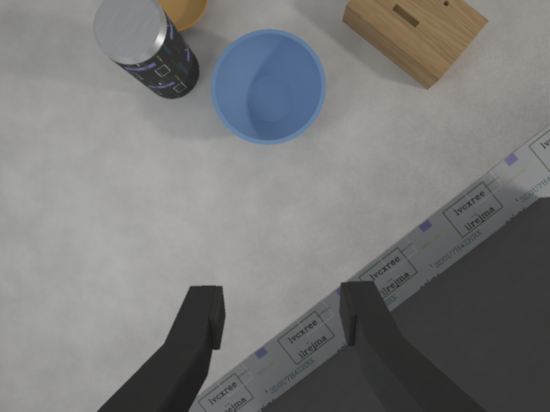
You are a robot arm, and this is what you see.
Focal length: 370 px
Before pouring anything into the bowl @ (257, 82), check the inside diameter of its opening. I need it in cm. 11 cm
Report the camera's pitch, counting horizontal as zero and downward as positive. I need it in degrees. 87 degrees
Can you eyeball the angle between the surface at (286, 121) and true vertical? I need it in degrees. 41 degrees
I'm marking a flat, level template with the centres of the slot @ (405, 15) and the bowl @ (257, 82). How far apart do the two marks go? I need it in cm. 16 cm
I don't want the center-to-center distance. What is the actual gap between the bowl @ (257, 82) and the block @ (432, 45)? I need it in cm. 6 cm
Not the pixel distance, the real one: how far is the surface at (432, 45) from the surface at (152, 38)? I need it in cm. 28 cm
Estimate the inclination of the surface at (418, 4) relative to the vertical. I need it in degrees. 90 degrees
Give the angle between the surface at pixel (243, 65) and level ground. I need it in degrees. 54 degrees
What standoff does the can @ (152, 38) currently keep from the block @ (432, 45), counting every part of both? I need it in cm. 17 cm
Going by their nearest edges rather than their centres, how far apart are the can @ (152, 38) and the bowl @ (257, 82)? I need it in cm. 3 cm
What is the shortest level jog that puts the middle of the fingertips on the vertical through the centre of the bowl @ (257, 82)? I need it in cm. 15 cm
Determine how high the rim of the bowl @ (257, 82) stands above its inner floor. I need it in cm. 4 cm
